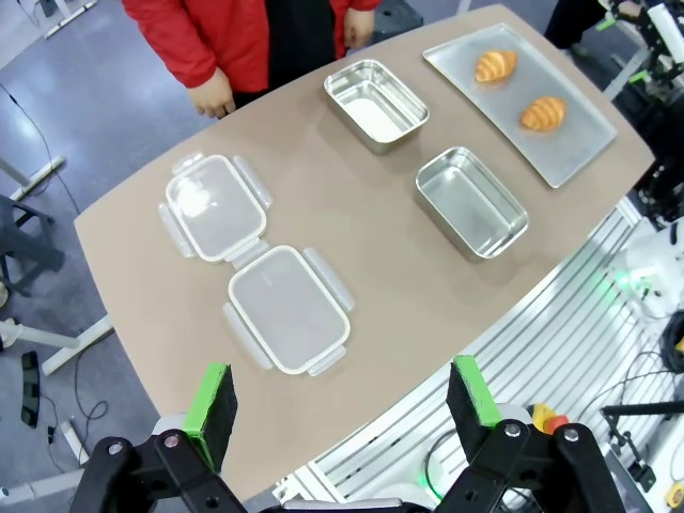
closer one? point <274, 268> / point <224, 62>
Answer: point <274, 268>
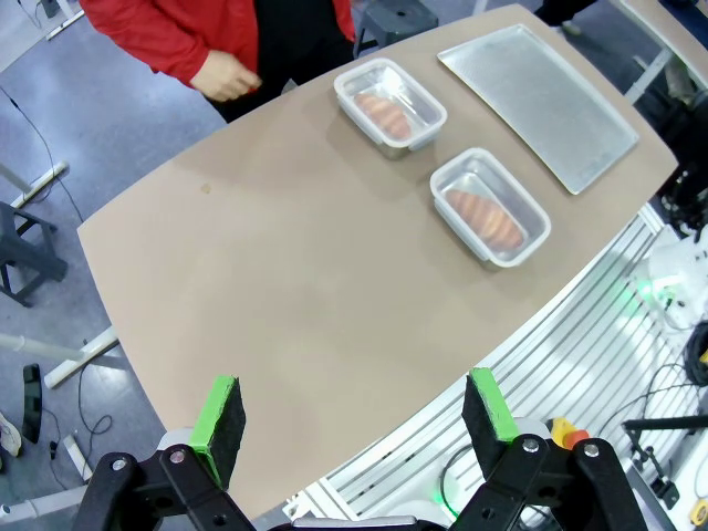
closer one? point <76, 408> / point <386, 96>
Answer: point <386, 96>
